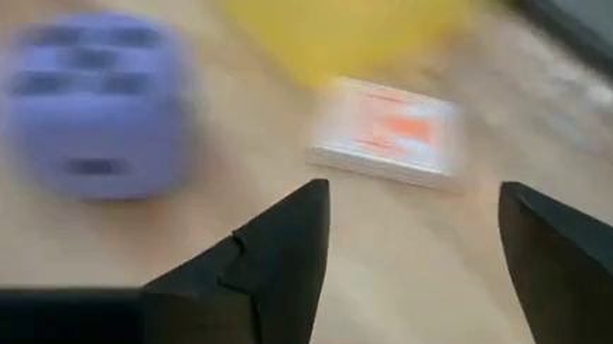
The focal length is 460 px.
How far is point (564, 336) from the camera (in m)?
0.077
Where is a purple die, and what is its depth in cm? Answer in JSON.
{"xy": [92, 113], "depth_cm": 21.5}
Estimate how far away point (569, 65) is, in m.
0.427
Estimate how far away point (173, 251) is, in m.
0.258
